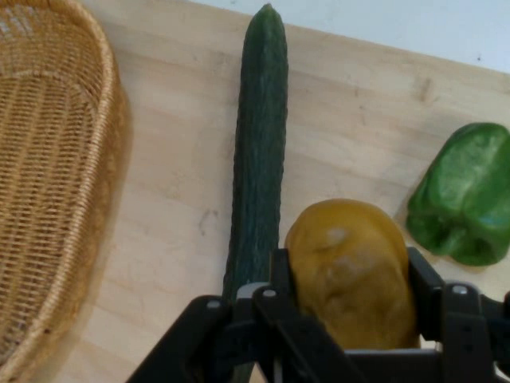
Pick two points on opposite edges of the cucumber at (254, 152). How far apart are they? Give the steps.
True size ≈ 3.6 cm
Edges: (235, 151), (284, 155)
Apparent size = sqrt((284 - 235)^2 + (155 - 151)^2) = 49 px
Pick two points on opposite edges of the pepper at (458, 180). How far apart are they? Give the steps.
True size ≈ 8.5 cm
Edges: (458, 130), (458, 261)
Apparent size = 261 - 130 = 131 px
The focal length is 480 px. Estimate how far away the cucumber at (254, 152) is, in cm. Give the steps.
Distance from the camera = focal length * true size / apparent size = 480 * 3.6 / 49 = 35.3 cm
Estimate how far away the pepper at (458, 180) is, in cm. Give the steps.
Distance from the camera = focal length * true size / apparent size = 480 * 8.5 / 131 = 31.1 cm
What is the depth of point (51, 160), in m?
0.412
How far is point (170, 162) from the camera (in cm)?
39.9
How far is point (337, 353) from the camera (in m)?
0.101
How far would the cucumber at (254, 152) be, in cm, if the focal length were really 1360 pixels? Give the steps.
Distance from the camera = focal length * true size / apparent size = 1360 * 3.6 / 49 = 99.9 cm
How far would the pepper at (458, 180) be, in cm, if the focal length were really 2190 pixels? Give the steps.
Distance from the camera = focal length * true size / apparent size = 2190 * 8.5 / 131 = 142.1 cm
